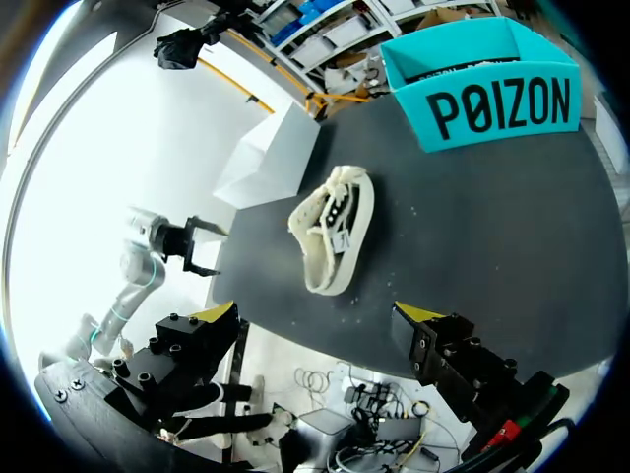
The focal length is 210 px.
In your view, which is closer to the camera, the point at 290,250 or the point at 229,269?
the point at 290,250

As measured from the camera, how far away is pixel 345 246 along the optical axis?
347 mm

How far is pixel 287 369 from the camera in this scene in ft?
4.11

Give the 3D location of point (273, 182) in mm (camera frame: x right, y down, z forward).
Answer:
(-116, -138, 543)

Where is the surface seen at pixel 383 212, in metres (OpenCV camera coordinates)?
(0.124, -0.040, 0.370)

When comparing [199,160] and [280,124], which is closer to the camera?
[280,124]

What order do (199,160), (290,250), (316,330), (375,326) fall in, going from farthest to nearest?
(199,160) → (290,250) → (316,330) → (375,326)

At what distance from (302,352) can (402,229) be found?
123.4 cm

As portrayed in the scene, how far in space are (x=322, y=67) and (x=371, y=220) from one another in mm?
2664

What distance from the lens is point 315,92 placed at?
2.13 meters

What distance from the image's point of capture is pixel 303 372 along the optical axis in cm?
115.7

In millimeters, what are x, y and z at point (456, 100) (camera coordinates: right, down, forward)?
(214, -204, 214)

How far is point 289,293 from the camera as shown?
17.81 inches

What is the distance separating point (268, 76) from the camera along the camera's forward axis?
1.76 metres

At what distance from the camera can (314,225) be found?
0.39 meters

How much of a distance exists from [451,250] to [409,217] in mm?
97

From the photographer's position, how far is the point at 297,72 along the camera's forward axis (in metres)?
1.87

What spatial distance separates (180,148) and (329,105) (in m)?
1.70

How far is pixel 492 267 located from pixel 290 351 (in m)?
1.42

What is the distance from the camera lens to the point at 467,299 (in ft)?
0.72

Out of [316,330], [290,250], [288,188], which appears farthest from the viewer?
[288,188]

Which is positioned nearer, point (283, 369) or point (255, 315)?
point (255, 315)

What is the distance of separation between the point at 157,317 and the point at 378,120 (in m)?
1.79
